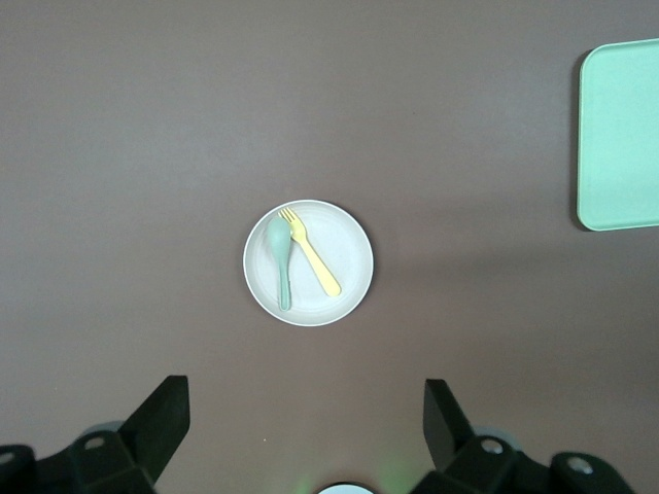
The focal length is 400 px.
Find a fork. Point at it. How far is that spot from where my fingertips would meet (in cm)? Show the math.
Where the fingertips would meet: at (307, 402), depth ≈ 16.4 cm
Fork: at (325, 277), depth ≈ 63.1 cm
Ahead = object depth - fingertip depth = 63.1 - 16.4 = 46.7 cm
Right of the fingertips ≈ 0.0 cm
Down from the fingertips ≈ -2.1 cm
Straight-line distance = sqrt(ahead^2 + right^2 + down^2) = sqrt(46.7^2 + 0.0^2 + (-2.1)^2) = 46.7 cm
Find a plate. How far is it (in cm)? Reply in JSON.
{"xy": [348, 252], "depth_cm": 63.0}
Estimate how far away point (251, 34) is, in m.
0.57
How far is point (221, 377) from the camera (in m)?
0.68
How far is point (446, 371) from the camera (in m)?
0.67
